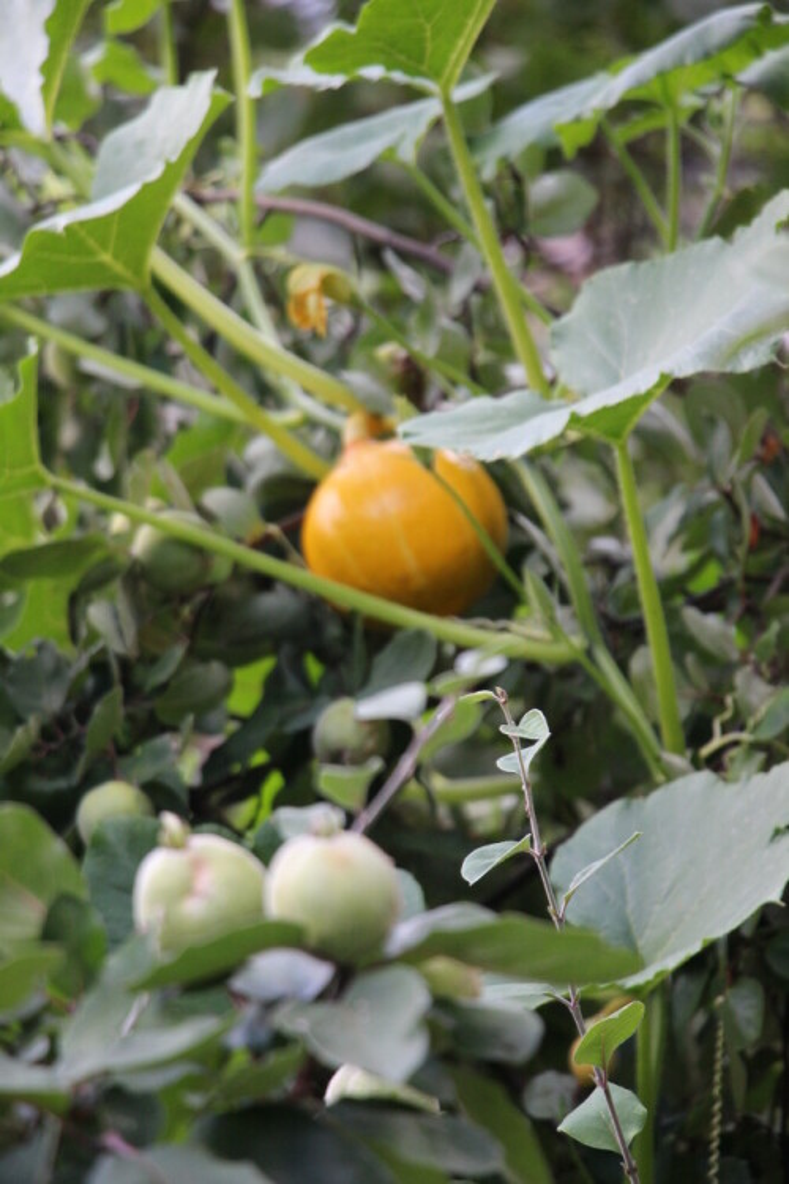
Not the pixel distance, the real one: how far is the hairy stem at x=650, y=605 from the thin twig at x=335, y=220, in feet? 2.0 feet.
Could you tell me the width of the green unripe fruit at x=335, y=892, in feet? 0.2 feet.
Which one is more in the foreground, the orange pumpkin or the green unripe fruit at x=335, y=892? The green unripe fruit.
